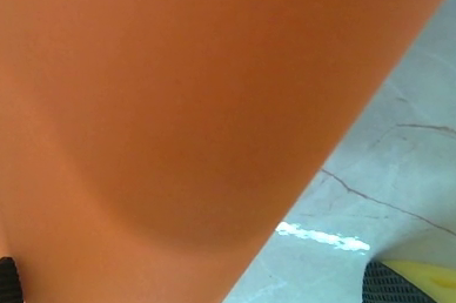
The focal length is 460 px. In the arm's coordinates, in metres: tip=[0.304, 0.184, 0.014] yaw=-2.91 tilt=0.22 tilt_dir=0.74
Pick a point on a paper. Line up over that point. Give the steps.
Paper: pixel (135, 22)
Going straight down, the gripper lands at: (195, 273)
Gap right in the picture: about -0.009 m
Gap up in the picture: about 0.053 m
Picture right, in the arm's axes = (cos(yaw), sin(yaw)) = (cos(-2.91), sin(-2.91)) = (-0.973, -0.230)
Picture up, in the arm's axes = (-sin(yaw), cos(yaw)) = (0.230, -0.973)
Move = gap right * picture right + gap up * picture up = -0.009 * (-0.973, -0.230) + 0.053 * (0.230, -0.973) = (0.021, -0.049) m
Goal = tip + move = (0.304, 0.184) + (0.021, -0.049) = (0.325, 0.135) m
Length of the move = sqrt(0.021^2 + (-0.049)^2) = 0.053 m
Lined up already (within 0.02 m)? 0.053 >= 0.02, so no
